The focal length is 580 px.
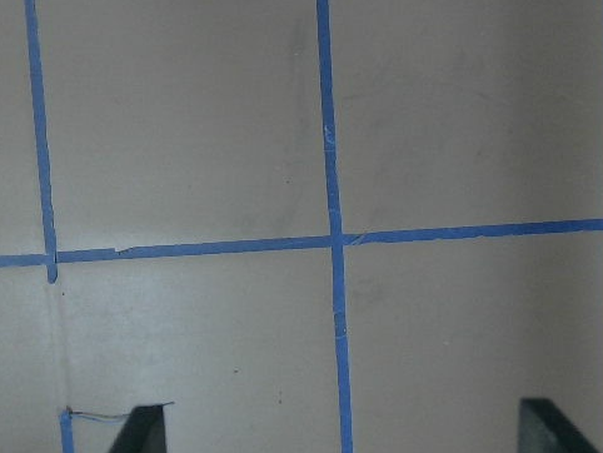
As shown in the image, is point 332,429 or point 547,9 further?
point 332,429

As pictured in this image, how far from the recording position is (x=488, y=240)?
0.499 m

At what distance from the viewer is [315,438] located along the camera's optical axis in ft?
1.703

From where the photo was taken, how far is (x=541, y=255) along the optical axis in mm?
500

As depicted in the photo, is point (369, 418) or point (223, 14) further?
point (369, 418)

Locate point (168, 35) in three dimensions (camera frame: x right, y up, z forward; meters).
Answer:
(-0.111, 0.159, 0.478)

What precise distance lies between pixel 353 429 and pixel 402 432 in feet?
0.140

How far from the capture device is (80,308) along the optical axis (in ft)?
1.657

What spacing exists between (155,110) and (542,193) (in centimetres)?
33.4

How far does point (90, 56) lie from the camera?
0.480 metres

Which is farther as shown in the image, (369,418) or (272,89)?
(369,418)

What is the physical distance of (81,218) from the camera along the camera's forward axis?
0.496 m

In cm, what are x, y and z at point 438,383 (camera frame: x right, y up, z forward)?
(11.9, -13.7, 51.3)

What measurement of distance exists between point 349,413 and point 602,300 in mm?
238

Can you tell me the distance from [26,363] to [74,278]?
0.088m

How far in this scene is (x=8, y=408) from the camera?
0.516m

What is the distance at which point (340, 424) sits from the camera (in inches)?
20.38

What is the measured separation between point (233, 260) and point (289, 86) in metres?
0.155

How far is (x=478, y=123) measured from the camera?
0.487 meters

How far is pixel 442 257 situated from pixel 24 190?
1.185 feet

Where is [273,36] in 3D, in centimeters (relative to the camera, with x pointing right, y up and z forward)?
(-2.3, 15.8, 47.8)
